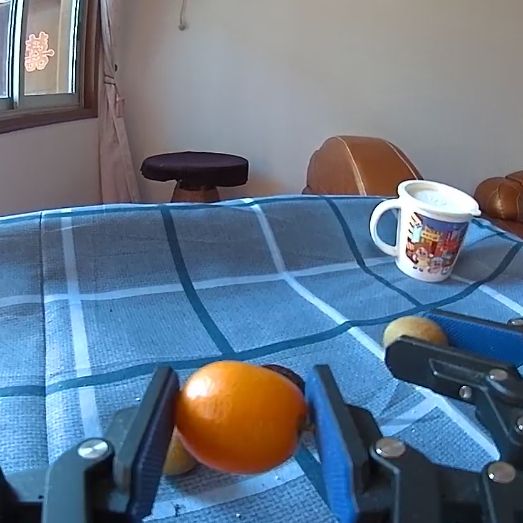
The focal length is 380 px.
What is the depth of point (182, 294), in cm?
34.2
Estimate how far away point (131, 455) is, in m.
0.075
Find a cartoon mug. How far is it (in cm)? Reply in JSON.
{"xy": [434, 213], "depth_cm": 36.4}
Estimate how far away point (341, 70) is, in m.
2.103
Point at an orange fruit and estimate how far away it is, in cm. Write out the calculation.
Location: (240, 416)
Edges: (176, 403), (300, 433)
Apparent size = sqrt((300 - 176)^2 + (433 - 403)^2) = 128 px
True size ≈ 3.6 cm
Distance from the camera = focal length * true size / apparent size = 380 * 3.6 / 128 = 10.7 cm
